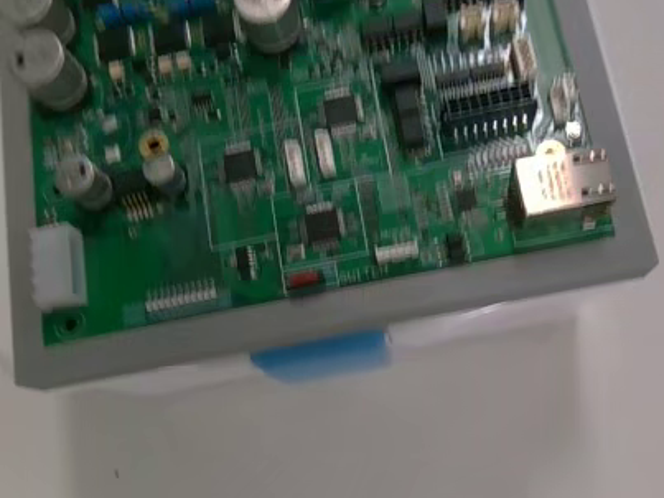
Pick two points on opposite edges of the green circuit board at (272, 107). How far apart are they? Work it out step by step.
Real span: about 16.8 cm
Endpoints: (35, 157), (564, 46)
Span in pixels = sqrt((564 - 35)^2 + (157 - 46)^2) = 541 px
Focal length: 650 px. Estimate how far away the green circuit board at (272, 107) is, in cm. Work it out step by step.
Distance from the camera = focal length * real span / span in pixels = 650 * 16.8 / 541 = 20.2 cm
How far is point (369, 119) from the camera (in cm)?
19.6
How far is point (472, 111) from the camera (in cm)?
18.6
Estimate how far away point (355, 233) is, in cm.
18.9
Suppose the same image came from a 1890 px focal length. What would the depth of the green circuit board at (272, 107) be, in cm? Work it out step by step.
Distance from the camera = focal length * real span / span in pixels = 1890 * 16.8 / 541 = 58.7 cm
